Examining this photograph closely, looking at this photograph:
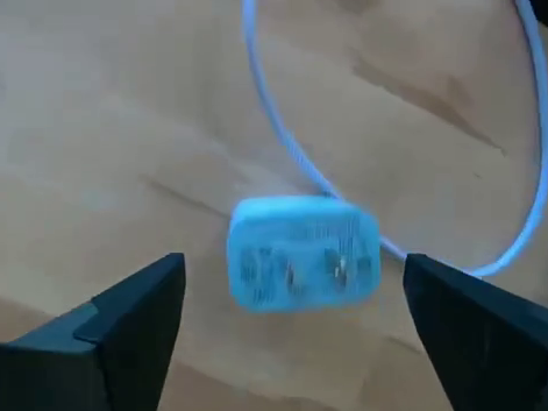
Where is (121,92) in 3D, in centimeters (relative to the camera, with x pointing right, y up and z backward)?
(-5.6, 4.1, -13.7)

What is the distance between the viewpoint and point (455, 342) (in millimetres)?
83

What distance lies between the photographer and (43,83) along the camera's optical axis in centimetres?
13.5

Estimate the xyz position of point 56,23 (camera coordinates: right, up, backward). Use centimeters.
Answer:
(-7.8, 6.5, -13.3)

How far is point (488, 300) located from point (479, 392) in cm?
1.8

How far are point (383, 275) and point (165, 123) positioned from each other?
0.10 metres

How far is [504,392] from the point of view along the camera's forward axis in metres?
0.07

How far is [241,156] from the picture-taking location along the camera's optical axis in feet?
0.47

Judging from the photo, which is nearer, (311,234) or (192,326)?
(311,234)

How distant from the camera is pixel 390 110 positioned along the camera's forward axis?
0.15 metres

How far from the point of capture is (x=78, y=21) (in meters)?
0.13

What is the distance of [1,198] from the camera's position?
0.449 ft

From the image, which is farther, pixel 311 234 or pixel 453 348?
pixel 311 234

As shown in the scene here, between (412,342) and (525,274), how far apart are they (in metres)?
0.06

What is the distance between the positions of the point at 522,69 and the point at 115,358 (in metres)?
0.17

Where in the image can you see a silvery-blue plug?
(304,253)

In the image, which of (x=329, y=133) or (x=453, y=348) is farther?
(x=329, y=133)

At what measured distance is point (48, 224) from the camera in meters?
0.14
